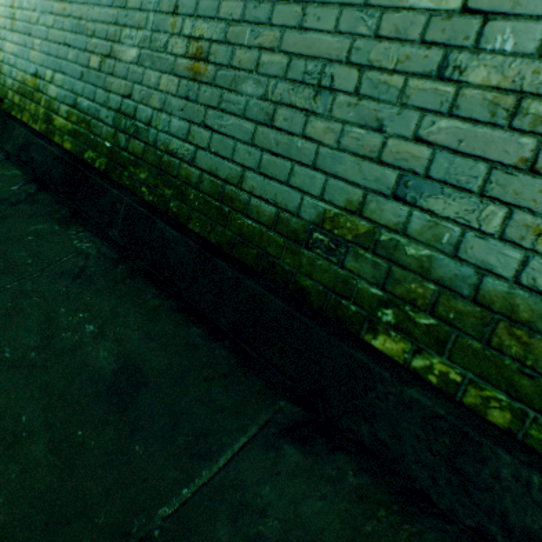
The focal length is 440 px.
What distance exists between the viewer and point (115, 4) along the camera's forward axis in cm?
226

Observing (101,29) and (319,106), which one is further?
(101,29)

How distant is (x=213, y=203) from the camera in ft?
6.24

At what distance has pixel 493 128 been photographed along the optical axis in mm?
1198

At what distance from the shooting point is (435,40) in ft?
4.11

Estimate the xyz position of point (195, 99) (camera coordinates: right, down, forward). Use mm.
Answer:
(-351, -792, 1913)

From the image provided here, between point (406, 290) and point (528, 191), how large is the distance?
0.43 meters

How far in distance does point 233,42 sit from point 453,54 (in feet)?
2.98

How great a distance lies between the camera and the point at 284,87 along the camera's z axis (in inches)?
62.9

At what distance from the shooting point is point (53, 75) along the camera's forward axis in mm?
2805

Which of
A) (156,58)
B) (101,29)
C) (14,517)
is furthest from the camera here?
(101,29)

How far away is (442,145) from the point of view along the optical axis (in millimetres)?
1283

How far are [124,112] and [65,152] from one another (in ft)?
2.09

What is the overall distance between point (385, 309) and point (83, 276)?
131 centimetres

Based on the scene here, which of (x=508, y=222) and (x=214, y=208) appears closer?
(x=508, y=222)

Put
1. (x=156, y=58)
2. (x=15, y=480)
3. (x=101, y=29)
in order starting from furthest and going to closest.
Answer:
(x=101, y=29) > (x=156, y=58) > (x=15, y=480)

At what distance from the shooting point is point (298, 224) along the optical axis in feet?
5.34

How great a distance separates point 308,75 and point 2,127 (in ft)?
9.33

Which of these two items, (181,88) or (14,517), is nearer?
(14,517)

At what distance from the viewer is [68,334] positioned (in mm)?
1712

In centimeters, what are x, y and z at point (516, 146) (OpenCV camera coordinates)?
(63, -33, 117)

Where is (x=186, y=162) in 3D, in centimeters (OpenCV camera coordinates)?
(-40, -52, 199)

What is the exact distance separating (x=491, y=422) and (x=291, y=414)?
0.54 meters
